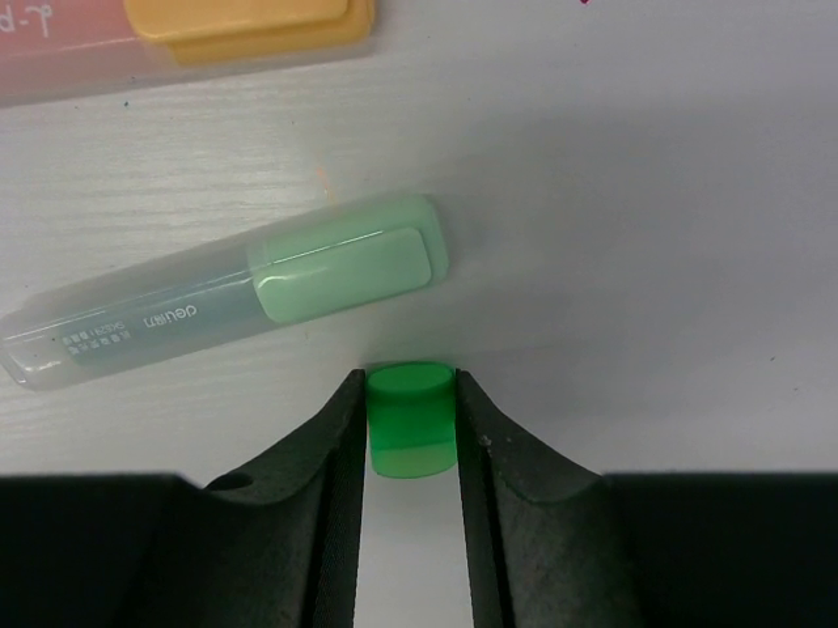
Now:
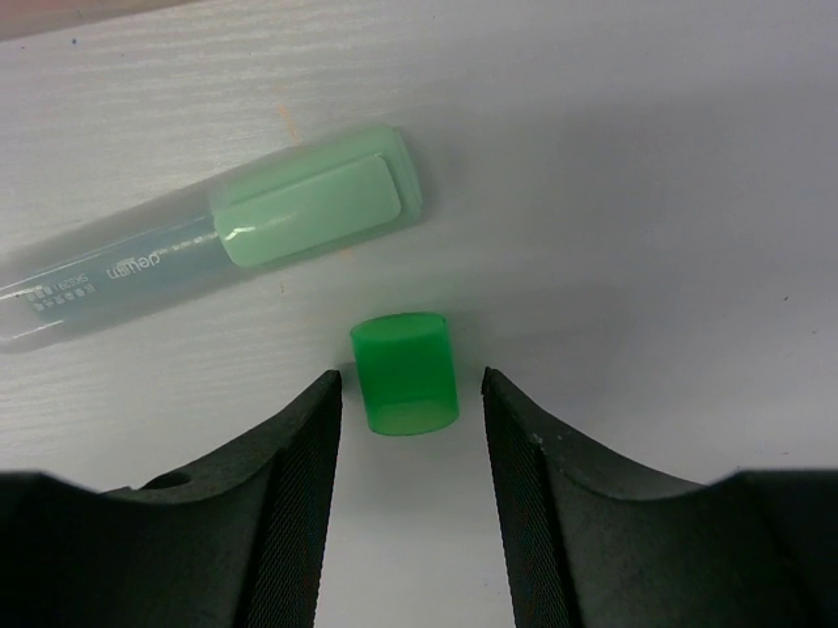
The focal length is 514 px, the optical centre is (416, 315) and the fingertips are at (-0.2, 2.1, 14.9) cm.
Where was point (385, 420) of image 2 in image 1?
[391, 463]
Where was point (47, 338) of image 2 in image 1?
[77, 377]
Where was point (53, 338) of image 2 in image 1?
[82, 377]
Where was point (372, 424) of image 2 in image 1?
[377, 467]
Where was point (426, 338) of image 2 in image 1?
[434, 389]
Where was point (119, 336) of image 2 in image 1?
[143, 374]
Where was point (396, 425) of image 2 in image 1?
[401, 469]
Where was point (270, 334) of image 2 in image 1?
[290, 376]
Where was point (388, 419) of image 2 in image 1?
[394, 462]
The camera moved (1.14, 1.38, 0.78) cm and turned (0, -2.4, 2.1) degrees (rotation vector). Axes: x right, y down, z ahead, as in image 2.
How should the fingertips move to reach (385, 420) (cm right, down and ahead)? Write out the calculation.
Match in image 1: (391, 463)
Lens distortion: small
Corrected for the turn = (391, 463) rotated by (0, 2.4, -2.1) degrees = (418, 463)
Shift in y = 463 − 420 = 43 px
Pixels from centre = 463 − 315 = 148 px
Depth = (focal length × move down − pixels from centre × move ahead) / shift = (514 × 1.38 − 148 × 0.78) / 43 = (709.32 − 115.44) / 43 = 593.88 / 43 = 13.8 cm
Right of the camera = (x − centre x) × depth / focal length = (385 − 416) × 13.8 / 514 = -0.8 cm
Down from the camera = (y − centre y) × depth / focal length = (420 − 315) × 13.8 / 514 = 2.8 cm
From the fingertips = (right, down, depth) − fingertips = (-0.8, 2.8, 13.8) − (-0.2, 2.1, 14.9) = (-0.6, 0.7, -1.1) cm
Is that point where the fingertips would close? yes
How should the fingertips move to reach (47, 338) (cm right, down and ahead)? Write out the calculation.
Match in image 1: (77, 377)
Lens distortion: small
Corrected for the turn = (77, 377) rotated by (0, 2.4, -2.1) degrees = (109, 387)
Shift in x = 109 − 47 = 62 px
Pixels from centre = 109 − 416 = -307 px
Depth = (focal length × move right − pixels from centre × move ahead) / shift = (514 × 1.14 − (-307) × 0.78) / 62 = (585.96 − (-239.46)) / 62 = 825.42 / 62 = 13.3 cm
Right of the camera ≈ -9.7 cm
Down from the camera ≈ 0.6 cm
From the fingertips = (right, down, depth) − fingertips = (-9.7, 0.6, 13.3) − (-0.2, 2.1, 14.9) = (-9.5, -1.5, -1.6) cm
Is that point where the fingertips would close? no
